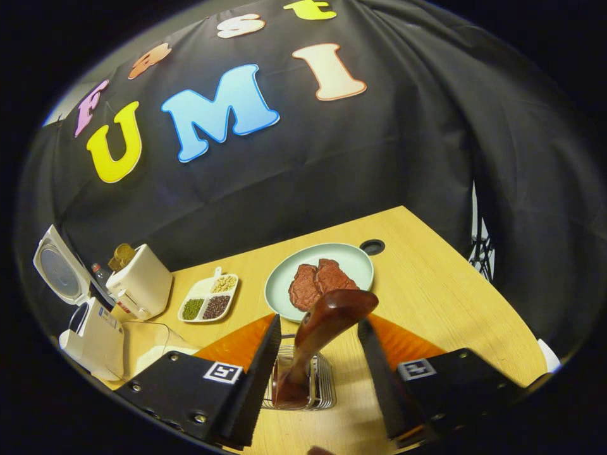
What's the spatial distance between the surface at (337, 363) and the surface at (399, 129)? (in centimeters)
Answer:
61.9 cm
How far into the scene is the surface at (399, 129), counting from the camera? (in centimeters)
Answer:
46.7 cm
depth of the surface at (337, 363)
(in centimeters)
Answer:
19.5 cm
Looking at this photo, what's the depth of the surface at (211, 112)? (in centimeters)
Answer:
48.0 cm
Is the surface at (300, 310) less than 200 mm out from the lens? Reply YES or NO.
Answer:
NO
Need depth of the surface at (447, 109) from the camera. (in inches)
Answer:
14.9 in
